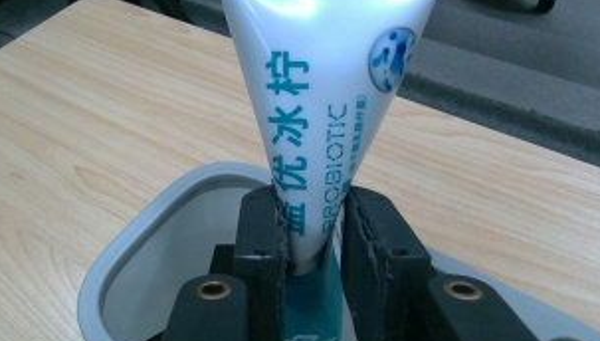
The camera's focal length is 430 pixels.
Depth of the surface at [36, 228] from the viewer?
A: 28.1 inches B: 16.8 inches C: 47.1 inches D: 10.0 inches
D
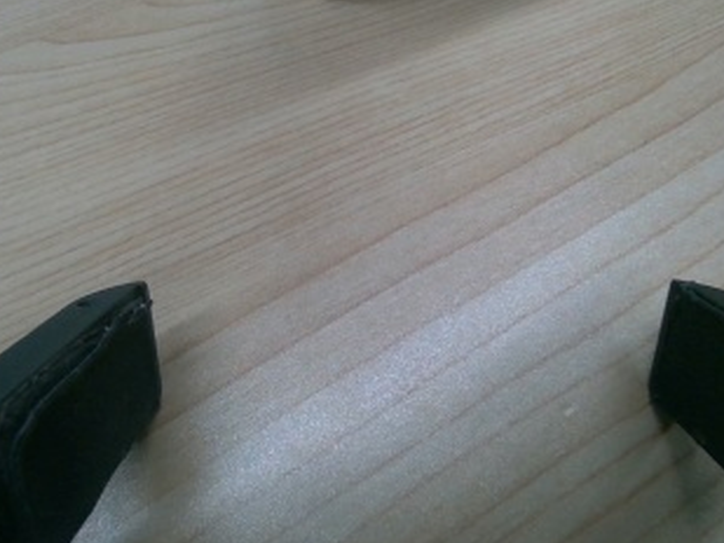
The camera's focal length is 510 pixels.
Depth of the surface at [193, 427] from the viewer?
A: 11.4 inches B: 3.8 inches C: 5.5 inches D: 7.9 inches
B
